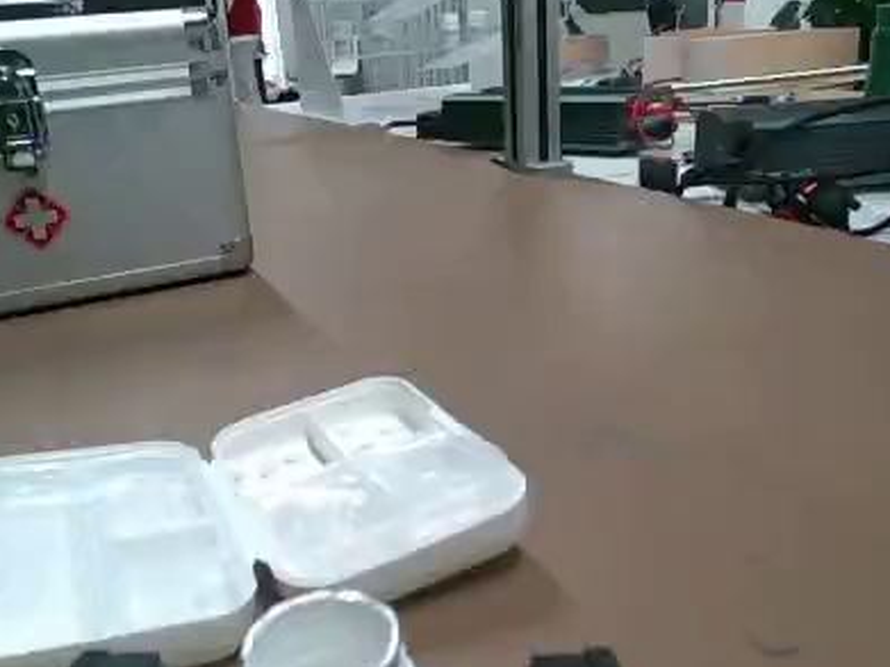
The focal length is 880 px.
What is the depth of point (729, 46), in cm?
126.1
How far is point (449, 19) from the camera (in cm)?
148.1
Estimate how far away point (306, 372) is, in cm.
40.4
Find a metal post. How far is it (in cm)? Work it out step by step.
Position in the image: (526, 21)
Endpoints: (502, 7), (559, 6)
Apparent span = √((559 - 502)² + (7 - 6)²) = 57 px
Actual span ≈ 5.0 cm
Distance = focal length · actual span / apparent span = 880 · 5.0 / 57 = 77.2 cm
